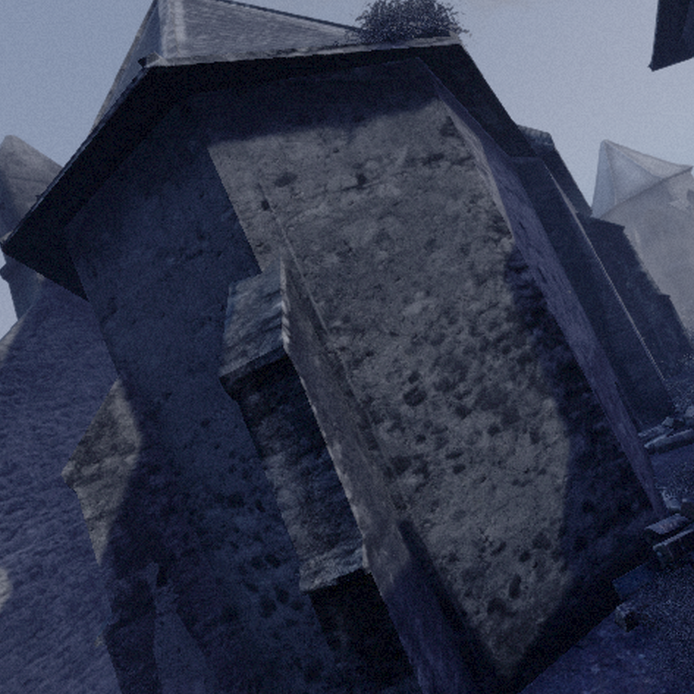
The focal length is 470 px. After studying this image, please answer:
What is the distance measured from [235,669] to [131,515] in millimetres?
2289

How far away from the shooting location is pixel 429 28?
6.22 metres

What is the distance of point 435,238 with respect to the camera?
5801 mm

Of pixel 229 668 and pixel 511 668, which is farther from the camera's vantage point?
pixel 229 668

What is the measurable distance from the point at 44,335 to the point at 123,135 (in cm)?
660

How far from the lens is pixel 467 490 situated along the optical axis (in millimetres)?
5155

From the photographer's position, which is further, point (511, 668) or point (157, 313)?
point (157, 313)

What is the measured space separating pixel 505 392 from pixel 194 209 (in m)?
4.27

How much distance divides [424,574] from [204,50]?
686 centimetres

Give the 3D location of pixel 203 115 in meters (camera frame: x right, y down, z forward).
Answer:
(-1.63, -2.68, 5.46)

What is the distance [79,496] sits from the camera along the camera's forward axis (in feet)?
19.3

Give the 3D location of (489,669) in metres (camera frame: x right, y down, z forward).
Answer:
(1.47, 3.27, 4.79)

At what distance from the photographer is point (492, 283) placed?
5843 mm

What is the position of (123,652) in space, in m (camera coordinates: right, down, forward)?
(-2.48, 3.42, 5.64)

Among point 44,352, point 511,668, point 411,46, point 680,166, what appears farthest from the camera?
point 680,166

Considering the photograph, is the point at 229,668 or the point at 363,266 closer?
the point at 363,266

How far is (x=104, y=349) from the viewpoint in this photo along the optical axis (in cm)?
1145

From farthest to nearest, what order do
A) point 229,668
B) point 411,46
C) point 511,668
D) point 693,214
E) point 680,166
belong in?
point 680,166 > point 693,214 > point 229,668 > point 411,46 > point 511,668

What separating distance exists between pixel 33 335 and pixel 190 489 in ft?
20.9

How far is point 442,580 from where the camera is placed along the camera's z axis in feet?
16.0

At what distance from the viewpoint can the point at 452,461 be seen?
5191 mm

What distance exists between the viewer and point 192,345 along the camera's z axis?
19.4ft

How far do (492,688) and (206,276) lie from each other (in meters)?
5.36
